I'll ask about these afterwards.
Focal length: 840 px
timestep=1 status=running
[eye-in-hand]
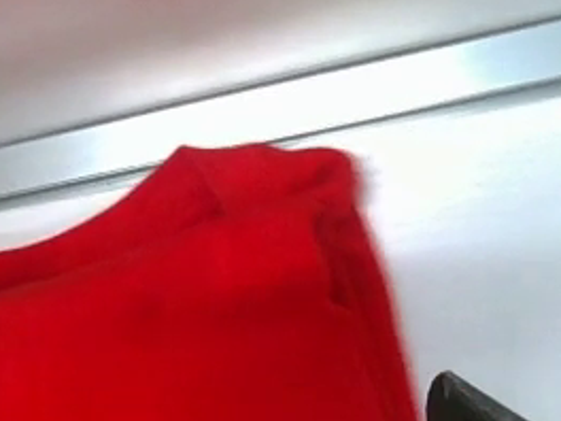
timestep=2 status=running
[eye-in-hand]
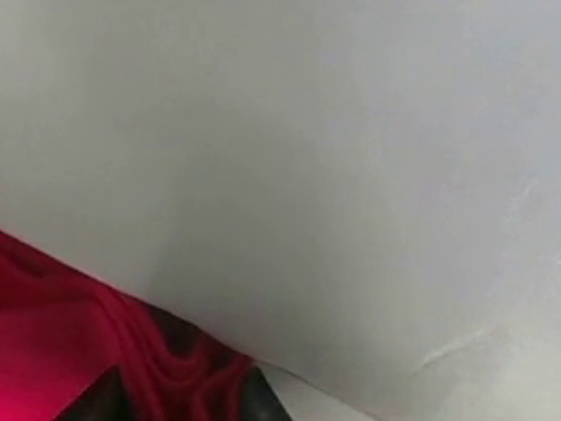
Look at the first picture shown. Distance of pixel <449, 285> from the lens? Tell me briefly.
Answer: Roughly 28 centimetres.
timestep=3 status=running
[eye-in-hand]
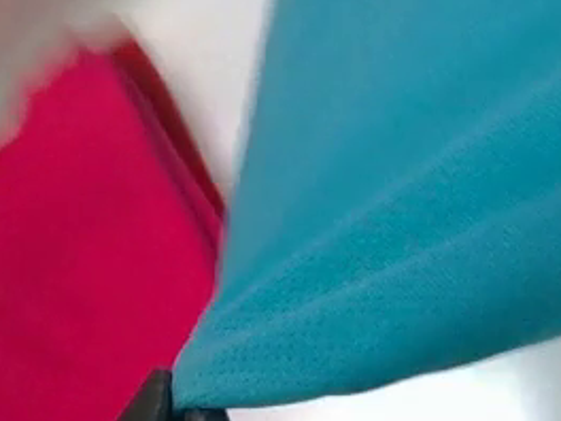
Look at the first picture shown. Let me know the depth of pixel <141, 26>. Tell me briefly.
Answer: 24 centimetres, roughly.
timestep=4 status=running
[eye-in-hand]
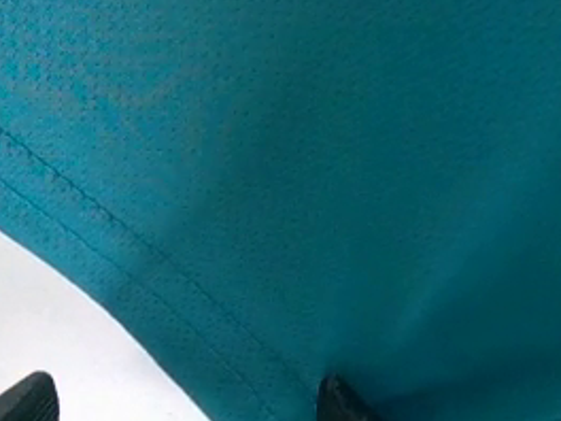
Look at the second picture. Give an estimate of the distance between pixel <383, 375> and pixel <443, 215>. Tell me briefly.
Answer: Looks like 3 centimetres.
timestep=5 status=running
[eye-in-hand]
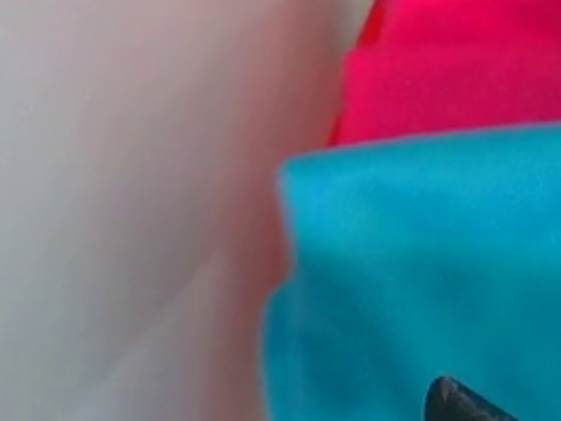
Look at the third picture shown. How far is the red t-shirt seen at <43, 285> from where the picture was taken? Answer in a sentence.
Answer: The camera is 49 centimetres from the red t-shirt seen at <43, 285>.
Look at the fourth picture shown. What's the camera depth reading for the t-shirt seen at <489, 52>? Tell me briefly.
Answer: Looks like 11 centimetres.
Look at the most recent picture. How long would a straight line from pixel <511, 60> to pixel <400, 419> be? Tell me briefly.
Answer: Just about 9 centimetres.
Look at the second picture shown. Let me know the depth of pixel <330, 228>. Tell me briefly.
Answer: About 12 centimetres.
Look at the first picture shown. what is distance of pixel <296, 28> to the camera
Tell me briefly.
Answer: Looks like 27 centimetres.
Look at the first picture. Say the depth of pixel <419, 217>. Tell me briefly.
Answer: Roughly 28 centimetres from the viewpoint.
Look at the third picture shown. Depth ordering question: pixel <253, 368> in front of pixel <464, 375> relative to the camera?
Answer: yes
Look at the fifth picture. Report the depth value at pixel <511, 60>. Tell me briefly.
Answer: 22 centimetres or so.
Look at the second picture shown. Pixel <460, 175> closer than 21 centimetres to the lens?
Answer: yes
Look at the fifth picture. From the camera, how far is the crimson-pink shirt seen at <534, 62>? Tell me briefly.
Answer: 21 centimetres or so.
